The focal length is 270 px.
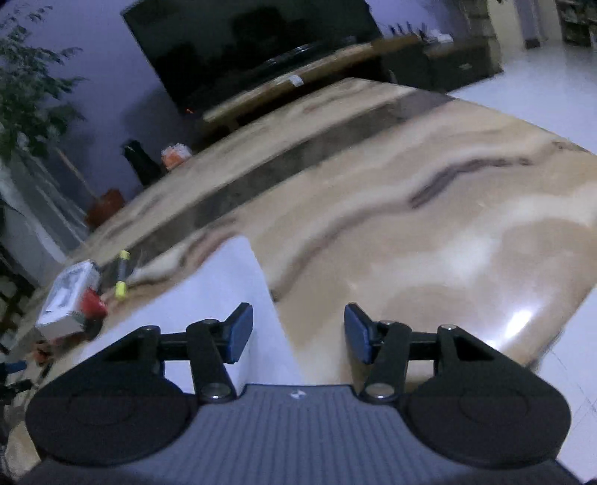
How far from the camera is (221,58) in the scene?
1.01m

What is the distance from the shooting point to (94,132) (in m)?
1.20

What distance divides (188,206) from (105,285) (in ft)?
0.62

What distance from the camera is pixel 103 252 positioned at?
48.0cm

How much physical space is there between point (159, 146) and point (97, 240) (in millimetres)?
1016

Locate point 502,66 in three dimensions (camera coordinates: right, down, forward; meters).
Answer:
(1.474, -1.285, 1.298)

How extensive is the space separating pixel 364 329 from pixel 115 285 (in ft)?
1.28

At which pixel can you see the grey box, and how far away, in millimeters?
(69,299), 287 millimeters

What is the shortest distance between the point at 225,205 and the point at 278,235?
13.0 cm

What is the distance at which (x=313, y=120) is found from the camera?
470mm

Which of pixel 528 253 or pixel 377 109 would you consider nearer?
pixel 528 253

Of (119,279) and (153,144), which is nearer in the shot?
(119,279)

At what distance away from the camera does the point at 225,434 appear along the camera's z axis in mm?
43

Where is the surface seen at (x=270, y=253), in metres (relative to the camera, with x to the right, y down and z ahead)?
(-0.026, 0.009, 0.250)

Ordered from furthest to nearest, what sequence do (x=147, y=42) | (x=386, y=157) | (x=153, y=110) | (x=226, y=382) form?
(x=153, y=110)
(x=147, y=42)
(x=386, y=157)
(x=226, y=382)

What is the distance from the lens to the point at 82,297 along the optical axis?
0.934 feet

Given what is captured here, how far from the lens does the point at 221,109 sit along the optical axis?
3.416ft

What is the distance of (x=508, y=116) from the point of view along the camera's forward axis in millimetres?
253
